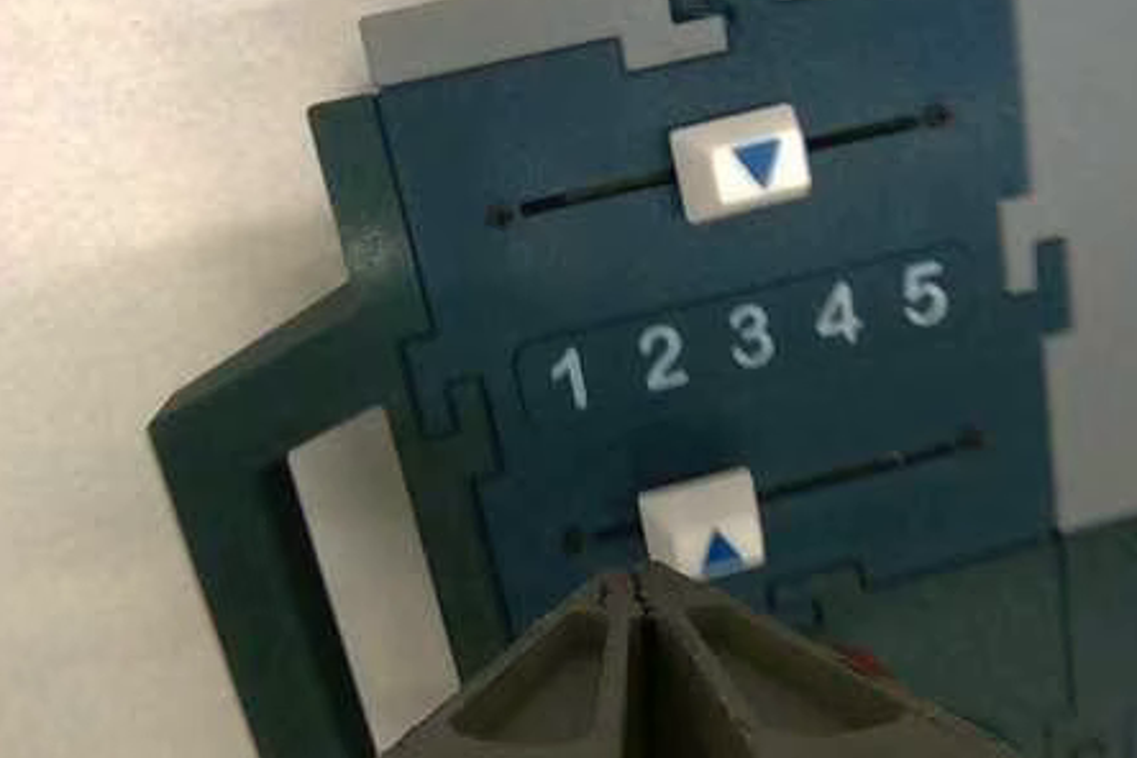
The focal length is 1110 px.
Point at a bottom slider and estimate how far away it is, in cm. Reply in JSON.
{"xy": [702, 526], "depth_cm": 17.7}
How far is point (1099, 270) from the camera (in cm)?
18.5
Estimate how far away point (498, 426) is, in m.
0.177
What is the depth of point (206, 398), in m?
0.170
